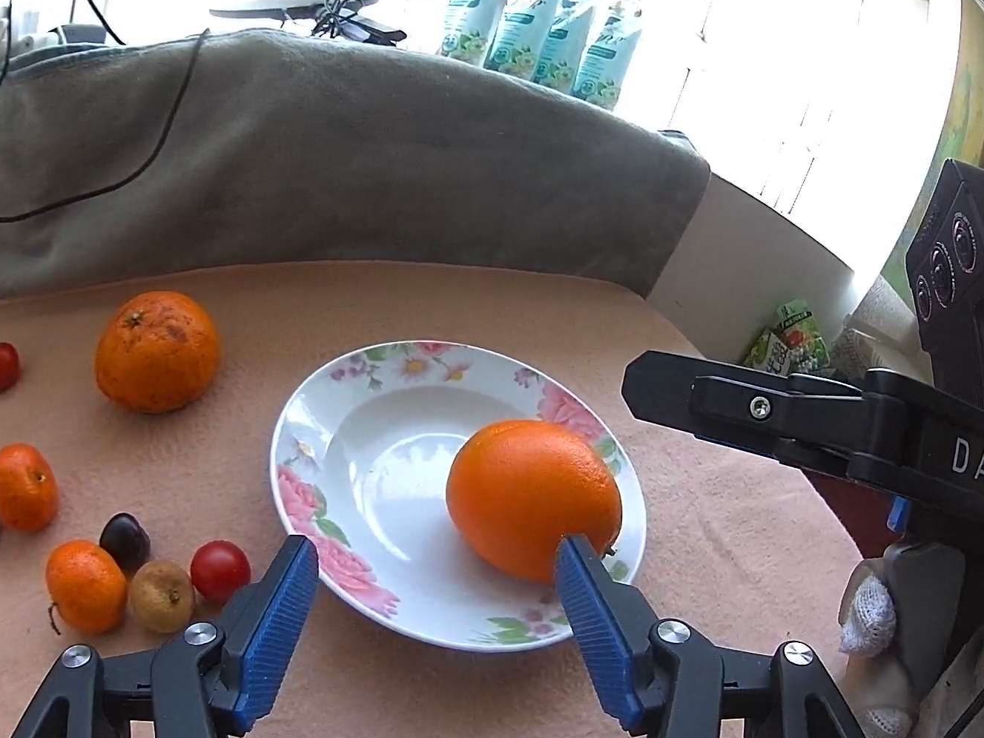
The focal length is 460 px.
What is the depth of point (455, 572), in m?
0.190
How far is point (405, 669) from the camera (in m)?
0.157
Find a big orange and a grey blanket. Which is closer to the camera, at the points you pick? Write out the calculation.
Big orange: at (526, 485), depth ≈ 15.8 cm
Grey blanket: at (299, 150), depth ≈ 25.6 cm
Comparison: 15.8 < 25.6
Answer: big orange
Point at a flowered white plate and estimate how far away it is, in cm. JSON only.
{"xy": [369, 437], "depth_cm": 23.1}
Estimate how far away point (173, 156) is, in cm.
22.6
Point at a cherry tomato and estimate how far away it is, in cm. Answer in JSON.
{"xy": [221, 568], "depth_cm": 15.4}
